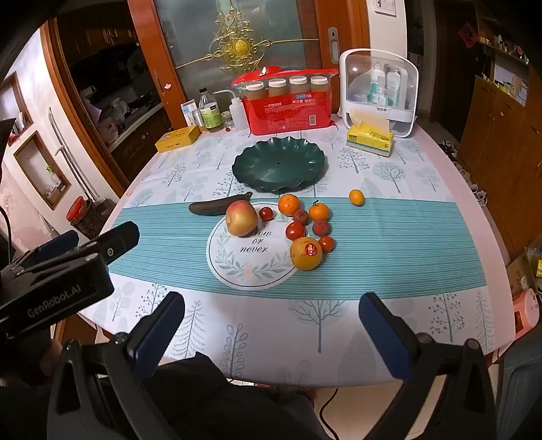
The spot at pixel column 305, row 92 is 14.3 centimetres above the table.
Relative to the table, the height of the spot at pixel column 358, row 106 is 10.3 centimetres.
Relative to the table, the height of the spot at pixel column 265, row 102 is 12.5 centimetres.
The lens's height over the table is 31.9 centimetres.
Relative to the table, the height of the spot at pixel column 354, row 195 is 2.2 centimetres.
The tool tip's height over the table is 19.5 centimetres.
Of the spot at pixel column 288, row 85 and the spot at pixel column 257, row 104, the spot at pixel column 257, row 104 is lower.
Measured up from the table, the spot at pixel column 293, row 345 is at 0.0 centimetres.
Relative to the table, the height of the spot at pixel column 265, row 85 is 17.8 centimetres.
